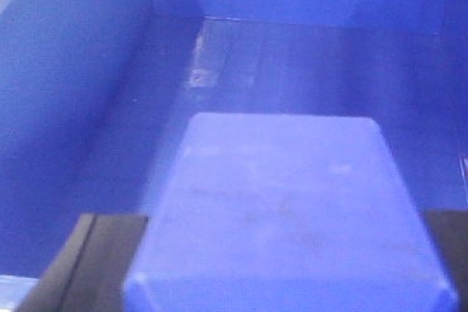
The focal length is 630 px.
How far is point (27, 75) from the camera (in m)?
0.416
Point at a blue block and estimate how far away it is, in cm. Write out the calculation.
Position in the image: (287, 286)
Edges: (135, 261), (439, 261)
Size in the image = 439 − 135 = 304 px
Physical size ≈ 3.6 cm
Depth = focal length × physical size ÷ size in the image = 630 × 3.6 ÷ 304 = 7.5 cm
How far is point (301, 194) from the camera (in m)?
0.089
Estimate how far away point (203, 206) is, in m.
0.087
